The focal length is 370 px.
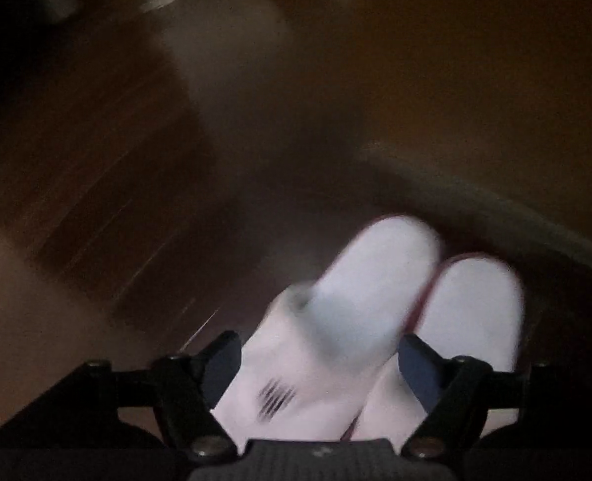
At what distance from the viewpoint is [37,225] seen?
514 millimetres

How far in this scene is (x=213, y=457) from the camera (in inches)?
2.12

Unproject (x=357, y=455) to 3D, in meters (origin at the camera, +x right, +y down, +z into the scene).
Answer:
(0.010, 0.036, 0.053)

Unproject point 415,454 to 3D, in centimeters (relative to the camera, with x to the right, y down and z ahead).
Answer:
(2.0, 3.6, 5.3)

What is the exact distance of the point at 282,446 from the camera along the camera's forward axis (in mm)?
57

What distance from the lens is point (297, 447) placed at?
57 mm

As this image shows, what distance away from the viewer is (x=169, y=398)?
0.075 m

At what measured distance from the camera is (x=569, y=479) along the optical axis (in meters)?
0.037

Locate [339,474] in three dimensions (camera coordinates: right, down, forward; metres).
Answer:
(0.006, 0.037, 0.049)

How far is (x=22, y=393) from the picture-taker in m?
0.329

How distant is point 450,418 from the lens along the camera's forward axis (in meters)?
0.063

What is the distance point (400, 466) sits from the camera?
0.050 m
